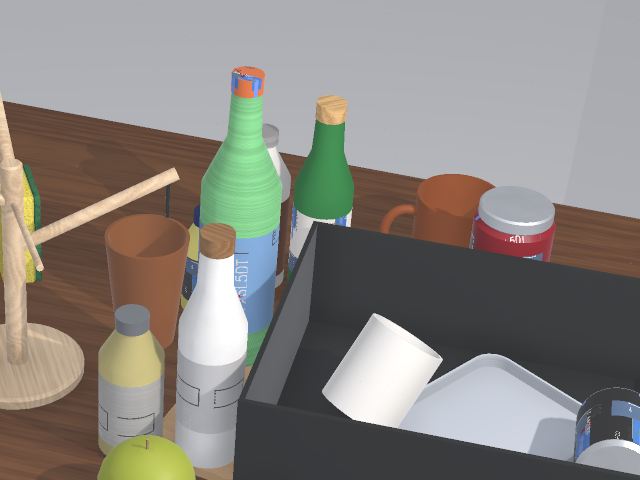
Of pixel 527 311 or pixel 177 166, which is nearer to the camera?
pixel 527 311

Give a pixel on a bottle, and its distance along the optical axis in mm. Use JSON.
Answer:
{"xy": [247, 203], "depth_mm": 1411}

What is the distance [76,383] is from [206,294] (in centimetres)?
22.9

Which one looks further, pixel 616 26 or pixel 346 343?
pixel 616 26

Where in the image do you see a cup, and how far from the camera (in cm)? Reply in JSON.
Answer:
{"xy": [148, 274], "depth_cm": 139.2}

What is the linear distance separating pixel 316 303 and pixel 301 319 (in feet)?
0.153

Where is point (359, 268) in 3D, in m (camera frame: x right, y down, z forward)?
(0.039, 0.028, 1.536)

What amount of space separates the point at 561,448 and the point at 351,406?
0.209 meters

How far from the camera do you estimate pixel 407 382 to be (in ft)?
4.529

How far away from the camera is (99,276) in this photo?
64.02 inches

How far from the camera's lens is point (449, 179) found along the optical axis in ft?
5.468

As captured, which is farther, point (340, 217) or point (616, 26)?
point (616, 26)

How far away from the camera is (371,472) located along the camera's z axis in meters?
1.283

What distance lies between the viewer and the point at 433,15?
13.085 ft

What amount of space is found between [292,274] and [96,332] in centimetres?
23.0

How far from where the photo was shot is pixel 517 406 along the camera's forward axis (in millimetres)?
1483

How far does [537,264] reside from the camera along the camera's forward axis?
1491mm

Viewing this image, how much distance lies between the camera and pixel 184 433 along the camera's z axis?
4.492 feet

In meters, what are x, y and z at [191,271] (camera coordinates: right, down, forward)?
(-0.129, 0.032, 1.554)
